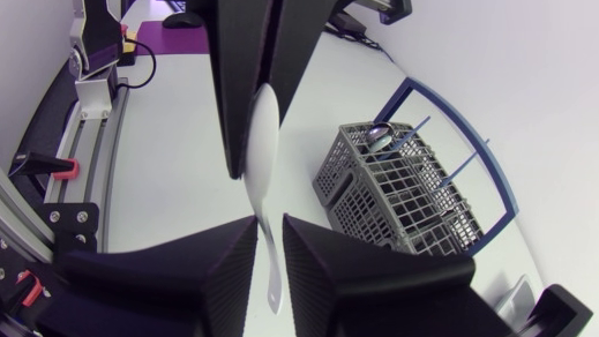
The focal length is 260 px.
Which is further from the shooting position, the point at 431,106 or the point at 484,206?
the point at 431,106

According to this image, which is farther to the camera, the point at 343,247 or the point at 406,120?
the point at 406,120

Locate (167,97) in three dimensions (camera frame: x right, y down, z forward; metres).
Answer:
(-0.248, -0.133, 0.440)

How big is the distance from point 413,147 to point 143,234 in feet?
1.244

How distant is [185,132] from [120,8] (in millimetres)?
2584

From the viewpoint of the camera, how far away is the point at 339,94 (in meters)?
0.623

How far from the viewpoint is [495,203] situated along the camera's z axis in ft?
1.822

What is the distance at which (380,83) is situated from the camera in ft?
2.460

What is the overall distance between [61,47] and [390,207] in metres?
2.355

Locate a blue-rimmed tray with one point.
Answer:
[492,182]

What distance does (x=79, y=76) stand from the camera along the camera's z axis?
0.262 m

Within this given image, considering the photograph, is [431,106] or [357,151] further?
[431,106]

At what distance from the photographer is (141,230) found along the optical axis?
0.278 meters

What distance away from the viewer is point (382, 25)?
0.952m

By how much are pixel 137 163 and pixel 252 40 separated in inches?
13.58

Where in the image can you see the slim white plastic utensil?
(267,177)

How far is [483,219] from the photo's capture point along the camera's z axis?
496 millimetres

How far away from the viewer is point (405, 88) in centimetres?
29.9

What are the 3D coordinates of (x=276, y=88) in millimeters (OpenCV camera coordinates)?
(-7, -26, 82)
